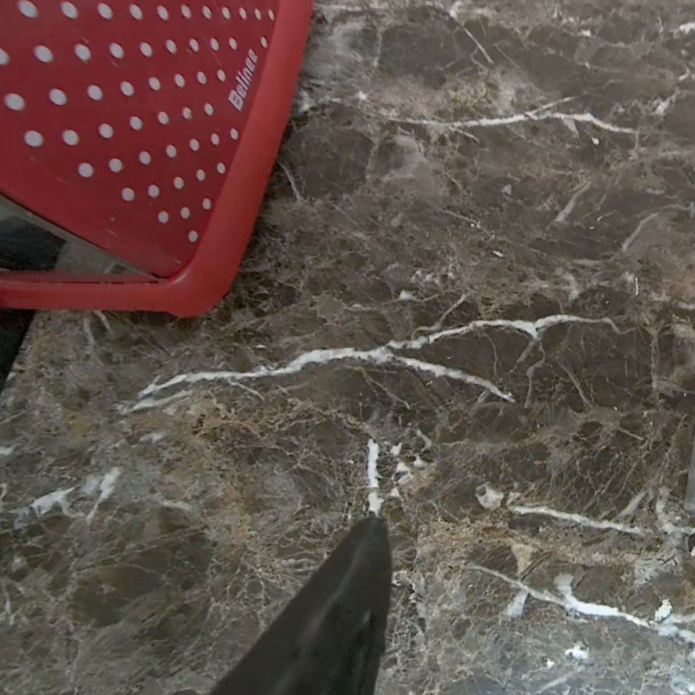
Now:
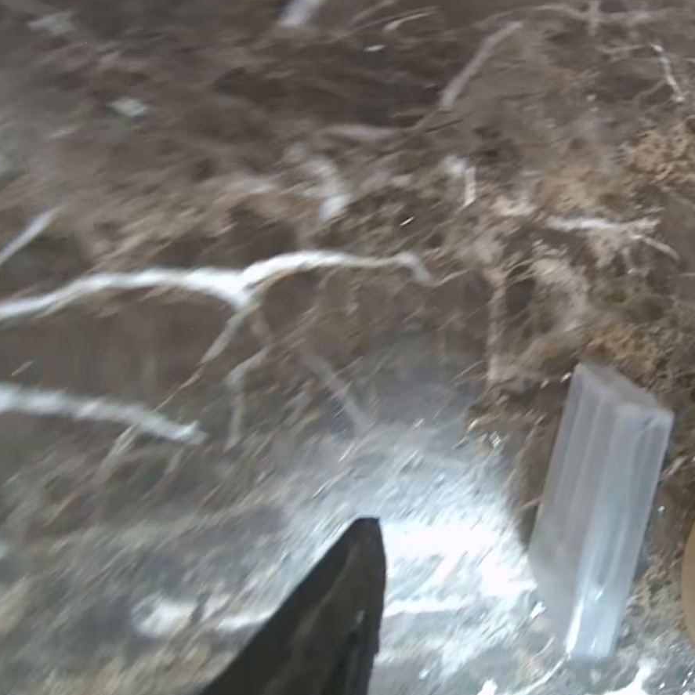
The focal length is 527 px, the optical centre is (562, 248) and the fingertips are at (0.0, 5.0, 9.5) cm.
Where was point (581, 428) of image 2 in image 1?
out of view
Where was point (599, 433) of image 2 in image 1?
out of view
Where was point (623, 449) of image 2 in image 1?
out of view
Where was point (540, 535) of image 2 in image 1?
[689, 492]
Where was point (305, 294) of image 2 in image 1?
[561, 334]
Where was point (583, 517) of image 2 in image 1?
out of view
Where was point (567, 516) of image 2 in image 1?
out of view
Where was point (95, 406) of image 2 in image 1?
[473, 378]
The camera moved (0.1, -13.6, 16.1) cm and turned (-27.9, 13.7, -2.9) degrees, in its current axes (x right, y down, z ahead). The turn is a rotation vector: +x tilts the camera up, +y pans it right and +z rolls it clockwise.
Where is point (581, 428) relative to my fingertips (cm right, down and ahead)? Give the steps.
Same point in image 1: out of view, so can't triangulate
Estimated depth ≈ 18.9 cm
Right of the camera ≈ 0.7 cm
Down from the camera ≈ 6.1 cm
From the fingertips = (right, down, depth) - fingertips = (0.7, 6.1, 18.9) - (0.0, 5.0, 9.5) = (0.7, 1.1, 9.4) cm
Between the fingers? no
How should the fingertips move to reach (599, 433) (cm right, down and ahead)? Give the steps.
Same point in image 1: out of view, so can't triangulate
Estimated depth ≈ 17.6 cm
Right of the camera ≈ 1.2 cm
Down from the camera ≈ 5.8 cm
From the fingertips = (right, down, depth) - fingertips = (1.2, 5.8, 17.6) - (0.0, 5.0, 9.5) = (1.2, 0.8, 8.1) cm
Between the fingers? no
